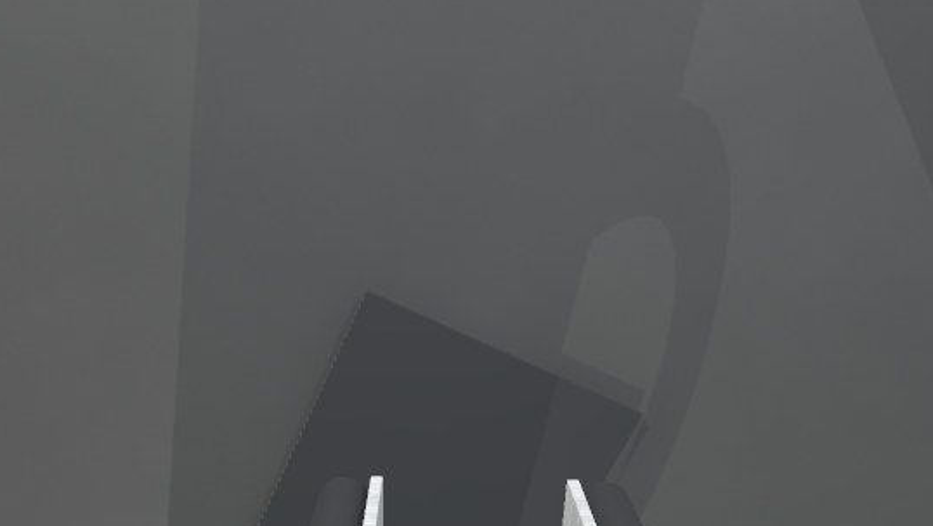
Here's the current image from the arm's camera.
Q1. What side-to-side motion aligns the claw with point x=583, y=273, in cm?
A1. Around 2.6 centimetres right.

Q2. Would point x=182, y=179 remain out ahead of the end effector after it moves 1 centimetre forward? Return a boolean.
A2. true

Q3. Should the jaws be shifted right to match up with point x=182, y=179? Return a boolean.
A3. false

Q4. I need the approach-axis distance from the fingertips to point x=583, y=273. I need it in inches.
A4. 1.3 inches more.

